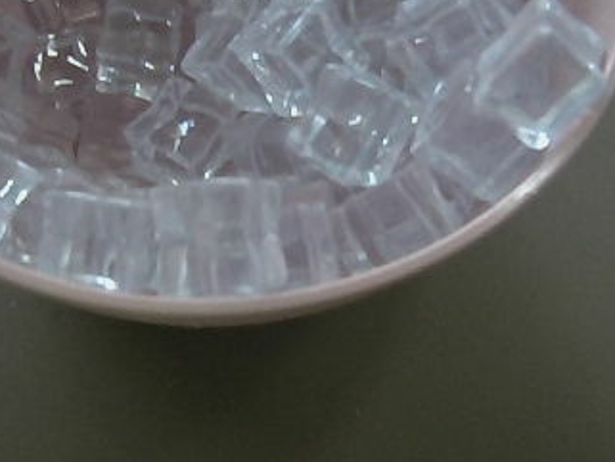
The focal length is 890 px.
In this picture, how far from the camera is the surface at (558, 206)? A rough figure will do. The camera is separated from the surface at (558, 206) by 0.29 meters.
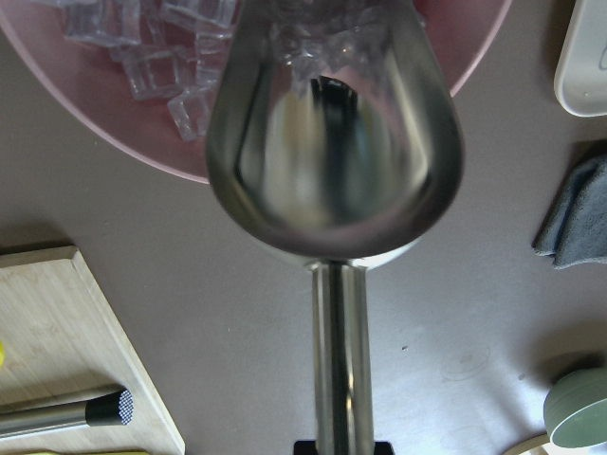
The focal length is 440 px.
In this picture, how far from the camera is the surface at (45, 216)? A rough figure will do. The camera is separated from the surface at (45, 216) by 0.32 meters.
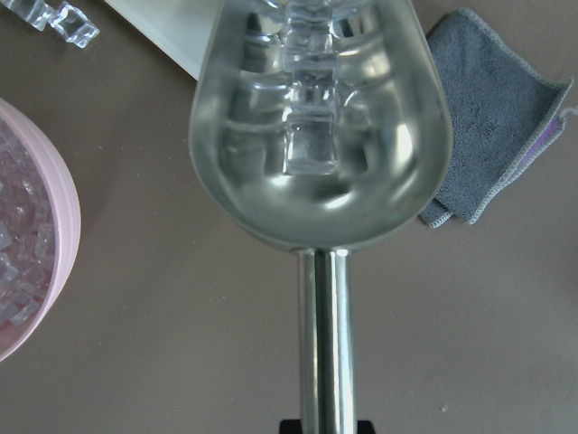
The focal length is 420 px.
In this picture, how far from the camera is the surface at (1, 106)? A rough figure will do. The camera is separated from the surface at (1, 106) by 0.23 meters.
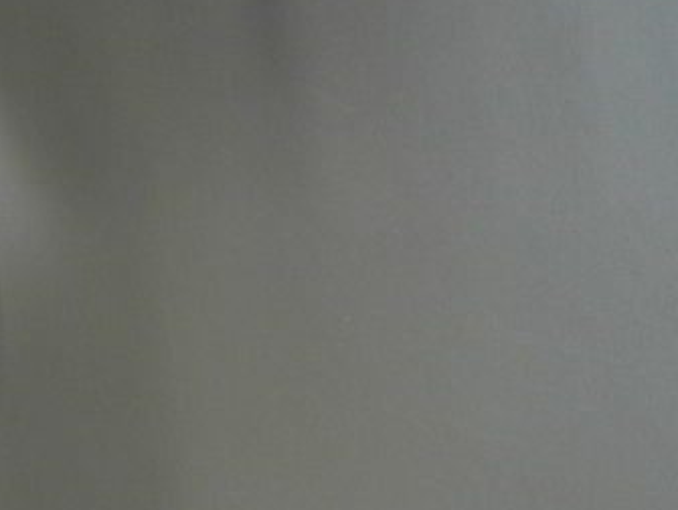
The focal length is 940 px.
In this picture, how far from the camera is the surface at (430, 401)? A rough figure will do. The camera is separated from the surface at (430, 401) by 0.37 meters.
